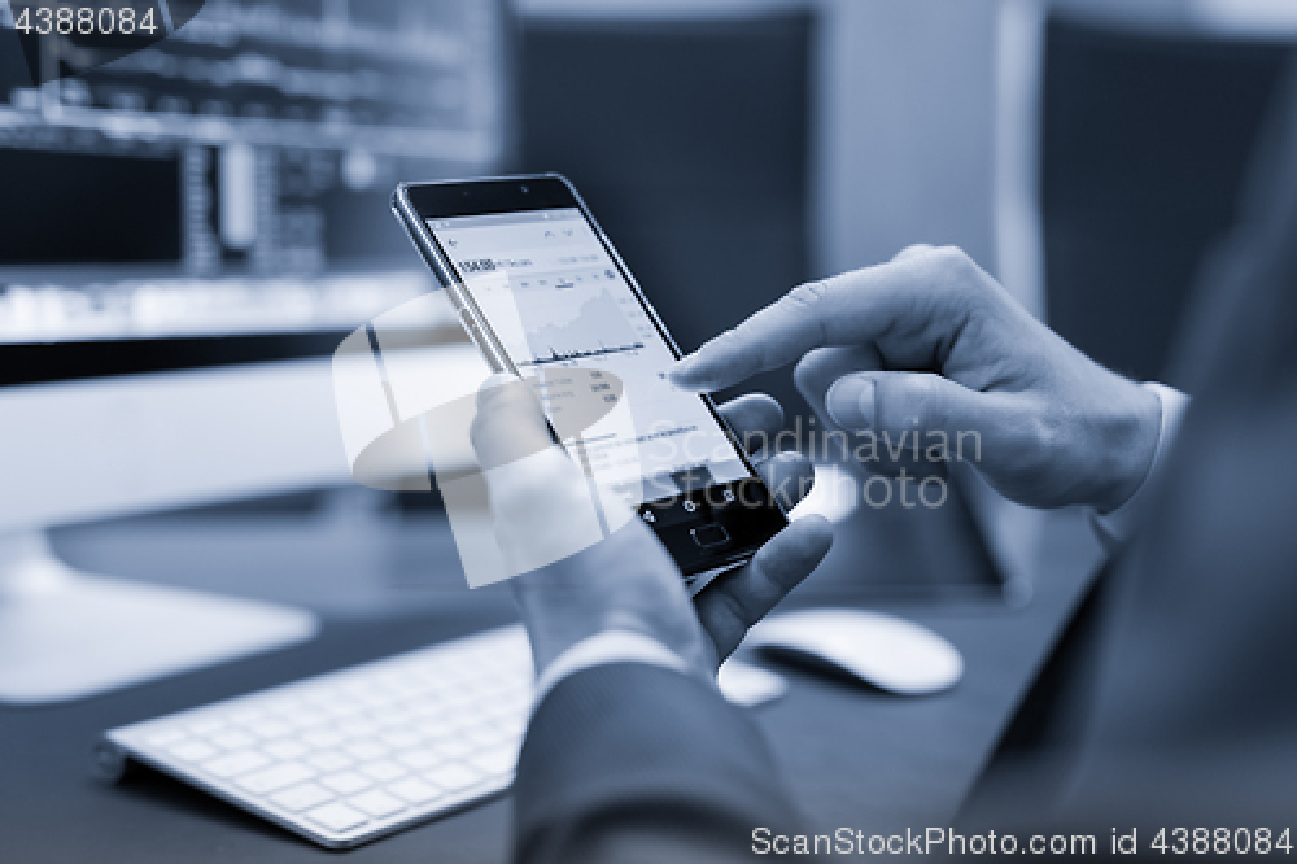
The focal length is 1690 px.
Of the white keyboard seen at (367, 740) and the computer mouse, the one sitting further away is the computer mouse.
